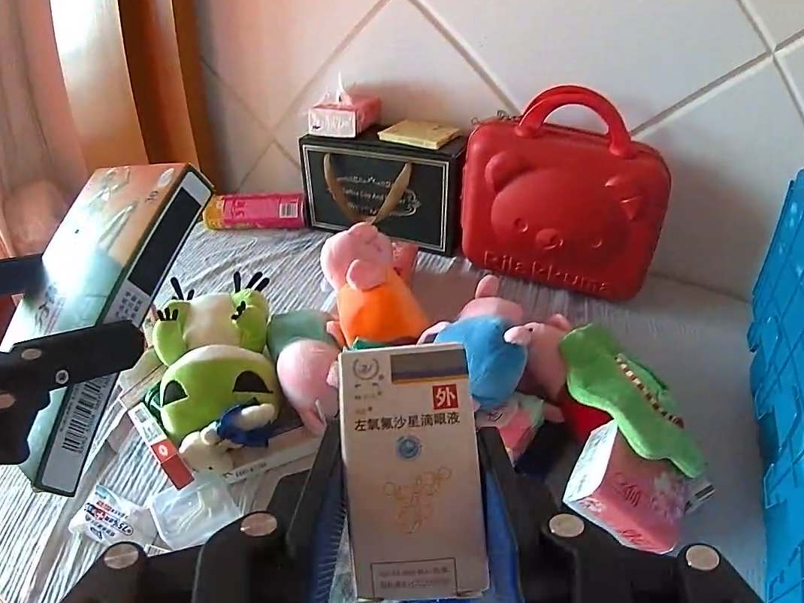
In the real world, how wide is the small silver eye-drop box seen at (413, 466)? Report lengths in cm.
=> 3.0 centimeters
Out of the tissue box seen at (346, 113) and the small silver eye-drop box seen at (413, 466), which one is the farther away?
=> the tissue box
Which is closer: the red bear case seen at (563, 195), the pink tube seen at (259, 210)?
=> the red bear case
The tissue pack seen at (627, 489) or the black gift box seen at (383, 188), which one's closer?
=> the tissue pack
